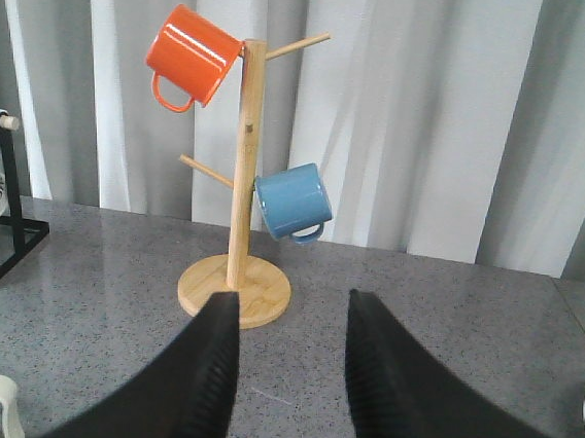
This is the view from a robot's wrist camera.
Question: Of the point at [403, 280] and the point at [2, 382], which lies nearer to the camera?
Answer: point at [2, 382]

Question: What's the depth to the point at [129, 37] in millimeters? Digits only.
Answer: 624

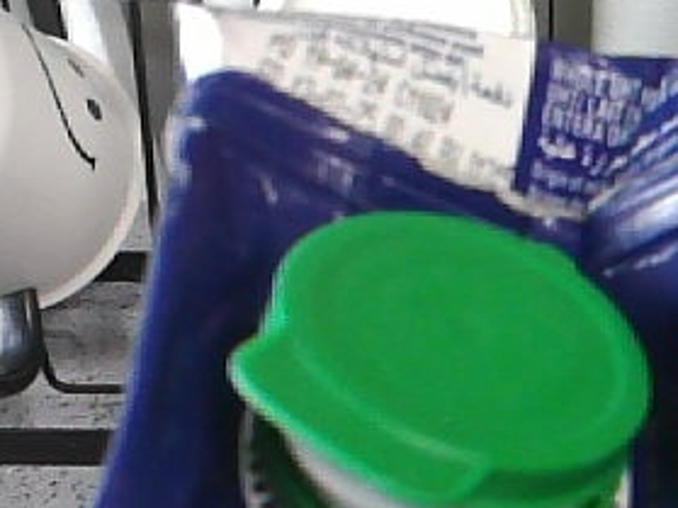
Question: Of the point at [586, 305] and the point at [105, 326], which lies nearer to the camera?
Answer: point at [586, 305]

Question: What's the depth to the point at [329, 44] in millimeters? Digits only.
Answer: 100

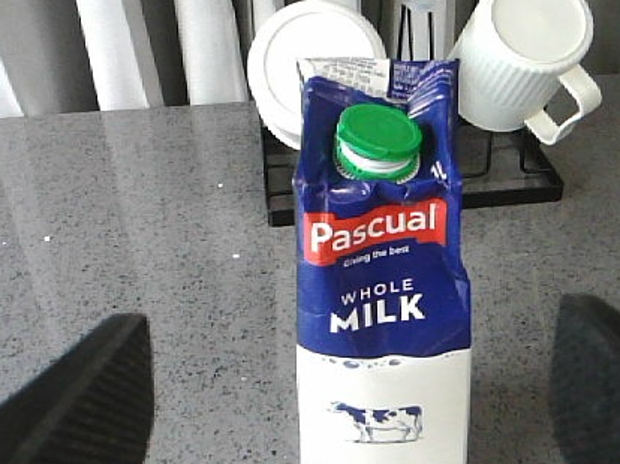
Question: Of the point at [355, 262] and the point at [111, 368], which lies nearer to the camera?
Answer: point at [111, 368]

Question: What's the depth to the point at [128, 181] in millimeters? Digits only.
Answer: 595

